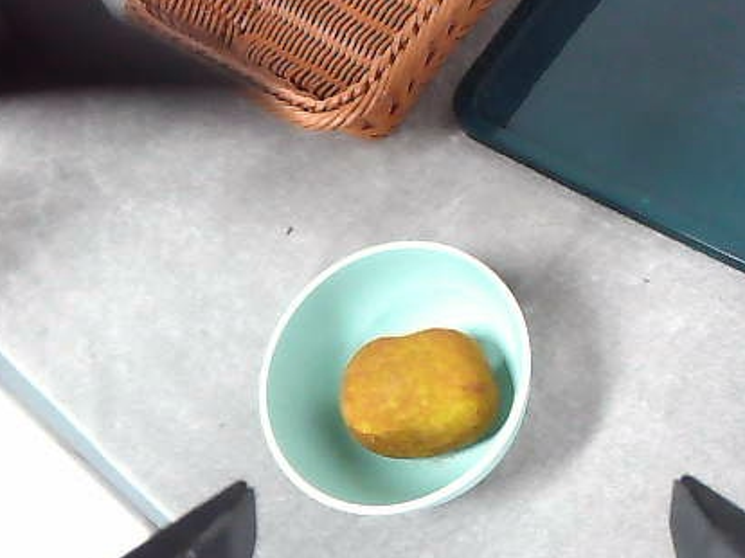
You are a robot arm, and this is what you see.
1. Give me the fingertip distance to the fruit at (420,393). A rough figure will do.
9 inches
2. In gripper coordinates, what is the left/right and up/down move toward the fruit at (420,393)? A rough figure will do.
left 1 inch and down 3 inches
